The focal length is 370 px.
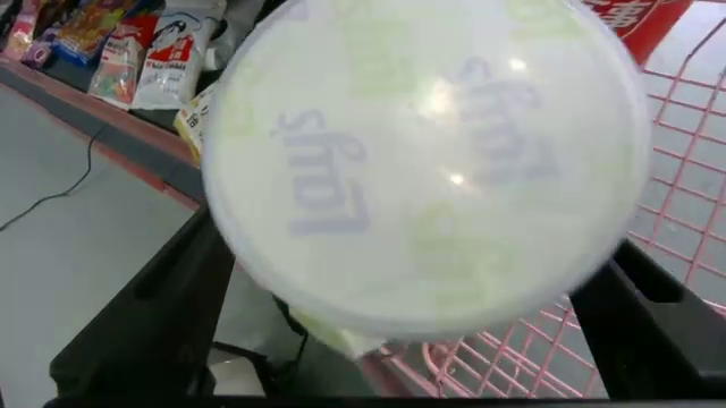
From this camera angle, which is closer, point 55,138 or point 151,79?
point 151,79

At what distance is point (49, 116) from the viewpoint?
1.584 m

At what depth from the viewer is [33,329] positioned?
1.222 meters

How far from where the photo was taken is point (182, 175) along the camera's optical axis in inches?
43.52

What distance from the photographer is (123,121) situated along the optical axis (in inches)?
25.65

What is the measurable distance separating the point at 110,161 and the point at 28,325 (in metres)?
0.606

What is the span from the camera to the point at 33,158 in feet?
5.100

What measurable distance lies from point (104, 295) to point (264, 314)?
0.603 metres

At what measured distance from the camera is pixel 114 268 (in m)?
1.198

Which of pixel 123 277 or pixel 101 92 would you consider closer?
pixel 101 92

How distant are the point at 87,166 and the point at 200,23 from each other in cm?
116.6

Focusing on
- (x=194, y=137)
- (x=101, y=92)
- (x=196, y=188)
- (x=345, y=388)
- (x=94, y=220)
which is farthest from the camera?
(x=94, y=220)

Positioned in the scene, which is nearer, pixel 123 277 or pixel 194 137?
pixel 194 137

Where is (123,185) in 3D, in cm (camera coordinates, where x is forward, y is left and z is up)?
(132.8, 84.6, 7.2)

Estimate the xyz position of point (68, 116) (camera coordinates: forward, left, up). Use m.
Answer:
(1.446, 1.133, 0.348)

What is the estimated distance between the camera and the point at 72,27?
0.751m

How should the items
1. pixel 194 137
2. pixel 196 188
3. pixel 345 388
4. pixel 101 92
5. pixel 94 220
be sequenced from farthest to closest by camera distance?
1. pixel 94 220
2. pixel 196 188
3. pixel 345 388
4. pixel 101 92
5. pixel 194 137

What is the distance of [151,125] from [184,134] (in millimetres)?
114

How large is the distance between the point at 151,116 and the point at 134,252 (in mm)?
769

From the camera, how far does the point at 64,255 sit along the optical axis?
1302 millimetres

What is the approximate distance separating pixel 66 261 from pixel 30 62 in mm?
762

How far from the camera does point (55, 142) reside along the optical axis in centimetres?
154.4

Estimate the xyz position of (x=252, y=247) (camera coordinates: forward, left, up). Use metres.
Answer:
(0.055, 0.016, -0.006)
